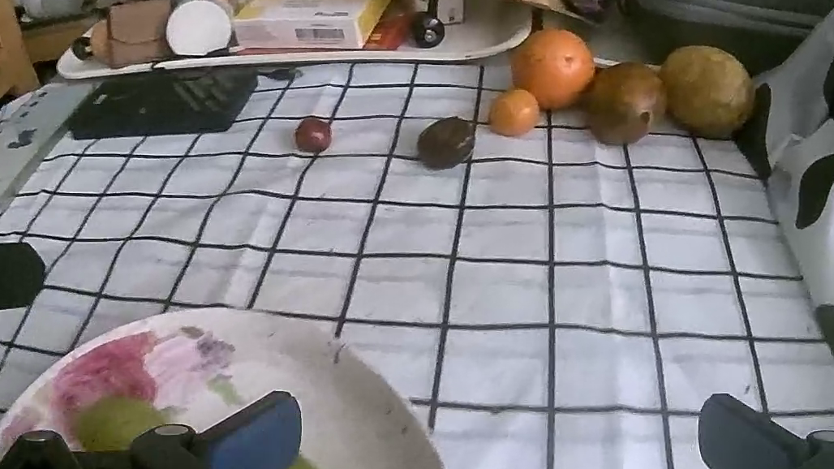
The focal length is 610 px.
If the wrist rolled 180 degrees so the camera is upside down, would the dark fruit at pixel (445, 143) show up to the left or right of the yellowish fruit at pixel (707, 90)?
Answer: right
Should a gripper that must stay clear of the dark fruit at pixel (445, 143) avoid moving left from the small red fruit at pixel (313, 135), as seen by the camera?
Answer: no
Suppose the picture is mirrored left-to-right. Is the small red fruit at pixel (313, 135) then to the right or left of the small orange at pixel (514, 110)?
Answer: right
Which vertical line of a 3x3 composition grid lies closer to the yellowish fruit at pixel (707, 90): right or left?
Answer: right
